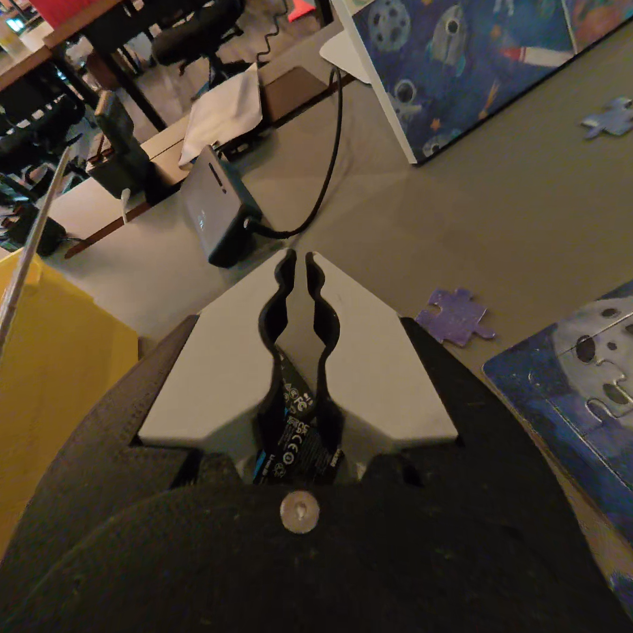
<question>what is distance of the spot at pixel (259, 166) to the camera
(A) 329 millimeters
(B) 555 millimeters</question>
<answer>A</answer>
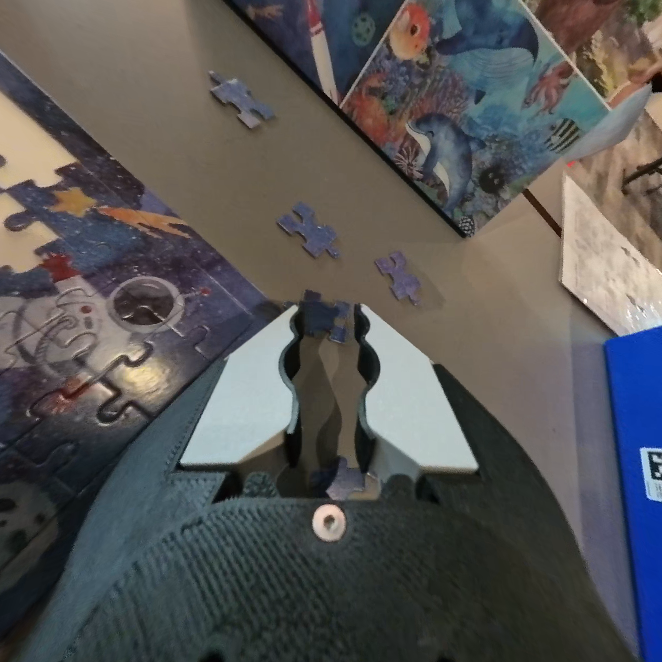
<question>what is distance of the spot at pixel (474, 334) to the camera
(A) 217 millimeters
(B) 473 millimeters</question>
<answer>A</answer>
